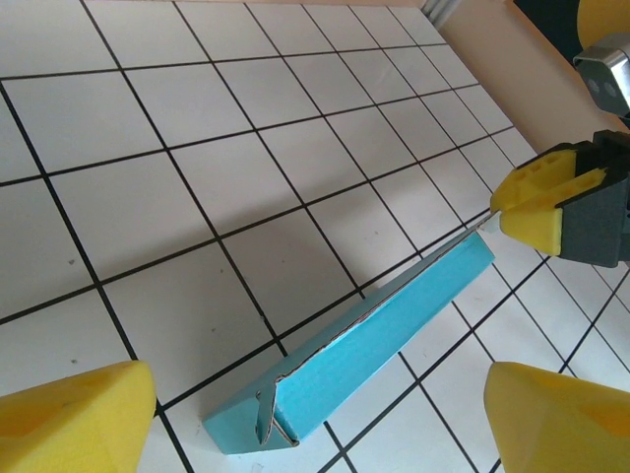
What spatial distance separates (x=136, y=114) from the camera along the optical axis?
1.191ft

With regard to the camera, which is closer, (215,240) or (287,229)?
(215,240)

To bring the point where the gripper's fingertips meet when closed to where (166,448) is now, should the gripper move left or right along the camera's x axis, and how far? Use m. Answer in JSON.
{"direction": "left", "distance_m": 0.098}

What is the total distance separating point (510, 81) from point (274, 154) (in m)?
0.533

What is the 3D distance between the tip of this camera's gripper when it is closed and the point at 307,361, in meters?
0.086

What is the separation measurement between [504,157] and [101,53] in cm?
56.9

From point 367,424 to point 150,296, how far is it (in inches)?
7.96

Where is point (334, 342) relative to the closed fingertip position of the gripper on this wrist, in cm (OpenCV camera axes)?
(0.9, 1.7, 9.7)

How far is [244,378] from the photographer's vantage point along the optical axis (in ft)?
0.969

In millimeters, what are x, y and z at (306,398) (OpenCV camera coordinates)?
(-3, 73, 176)

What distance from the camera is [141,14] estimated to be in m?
0.424

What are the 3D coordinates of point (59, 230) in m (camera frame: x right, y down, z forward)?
(-0.189, -0.006, 0.288)

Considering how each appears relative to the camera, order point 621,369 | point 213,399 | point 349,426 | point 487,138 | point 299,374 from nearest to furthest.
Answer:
point 299,374, point 213,399, point 349,426, point 621,369, point 487,138

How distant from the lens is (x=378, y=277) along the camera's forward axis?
1.300ft

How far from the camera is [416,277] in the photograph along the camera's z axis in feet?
0.757

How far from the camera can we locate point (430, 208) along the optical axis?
1.578 feet

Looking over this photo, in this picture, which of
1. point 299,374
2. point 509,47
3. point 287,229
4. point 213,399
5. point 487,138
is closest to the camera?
point 299,374

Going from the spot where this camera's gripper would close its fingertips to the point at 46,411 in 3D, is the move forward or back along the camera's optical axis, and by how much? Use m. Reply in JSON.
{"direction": "back", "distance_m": 0.025}

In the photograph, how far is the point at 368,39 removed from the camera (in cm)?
60.6

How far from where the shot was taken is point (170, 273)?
0.308 metres

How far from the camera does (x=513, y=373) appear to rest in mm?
83

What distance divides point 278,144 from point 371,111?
16.9 centimetres

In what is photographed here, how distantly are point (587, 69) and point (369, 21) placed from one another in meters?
0.480

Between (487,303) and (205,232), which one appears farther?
(487,303)

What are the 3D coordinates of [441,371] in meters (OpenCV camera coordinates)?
(0.124, 0.129, 0.374)

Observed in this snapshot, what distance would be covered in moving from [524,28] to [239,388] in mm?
734

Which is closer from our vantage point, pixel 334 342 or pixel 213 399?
pixel 334 342
